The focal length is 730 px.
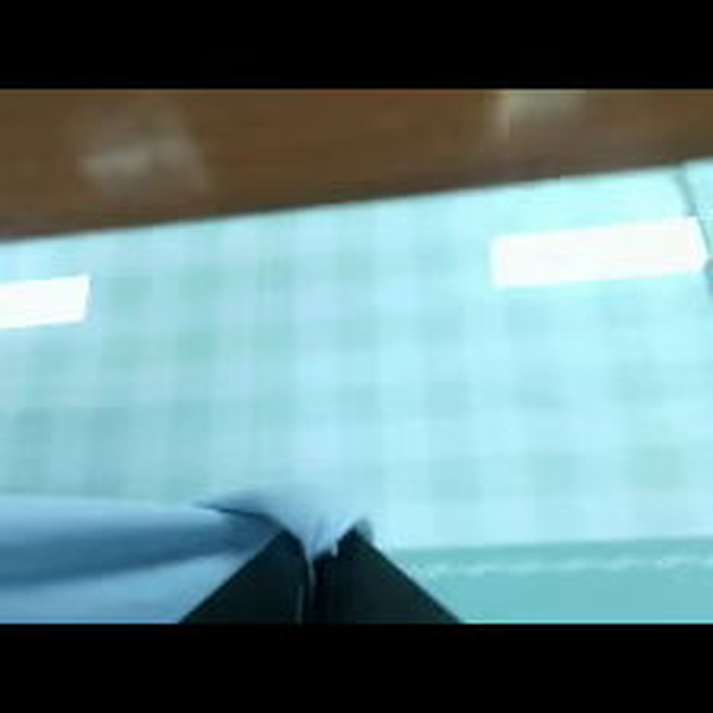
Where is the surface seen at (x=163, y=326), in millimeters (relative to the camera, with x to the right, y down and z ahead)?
(-146, -70, 731)

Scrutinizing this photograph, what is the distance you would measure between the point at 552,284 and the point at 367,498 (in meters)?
0.269

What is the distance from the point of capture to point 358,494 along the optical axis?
2.047 feet

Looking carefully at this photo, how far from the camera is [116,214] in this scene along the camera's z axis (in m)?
0.810

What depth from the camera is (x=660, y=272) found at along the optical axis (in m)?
0.671

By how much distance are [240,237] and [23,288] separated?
0.785ft

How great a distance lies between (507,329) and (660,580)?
0.246 m

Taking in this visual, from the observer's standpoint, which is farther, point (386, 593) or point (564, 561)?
point (564, 561)

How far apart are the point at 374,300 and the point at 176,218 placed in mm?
249

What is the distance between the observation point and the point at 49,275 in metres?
0.786

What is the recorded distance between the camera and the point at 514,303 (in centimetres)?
68.2

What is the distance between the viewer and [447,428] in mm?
638

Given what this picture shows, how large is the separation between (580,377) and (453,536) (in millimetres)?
183

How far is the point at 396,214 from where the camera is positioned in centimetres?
74.7

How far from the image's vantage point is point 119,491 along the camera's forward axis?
0.662 meters

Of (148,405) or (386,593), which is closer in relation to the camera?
(386,593)

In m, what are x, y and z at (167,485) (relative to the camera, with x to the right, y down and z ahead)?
(-0.128, 0.081, 0.657)

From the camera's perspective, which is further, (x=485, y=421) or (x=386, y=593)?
(x=485, y=421)

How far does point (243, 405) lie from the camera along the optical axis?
679 millimetres

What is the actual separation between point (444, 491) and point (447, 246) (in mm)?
253

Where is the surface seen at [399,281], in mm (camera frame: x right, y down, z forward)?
(88, -112, 712)
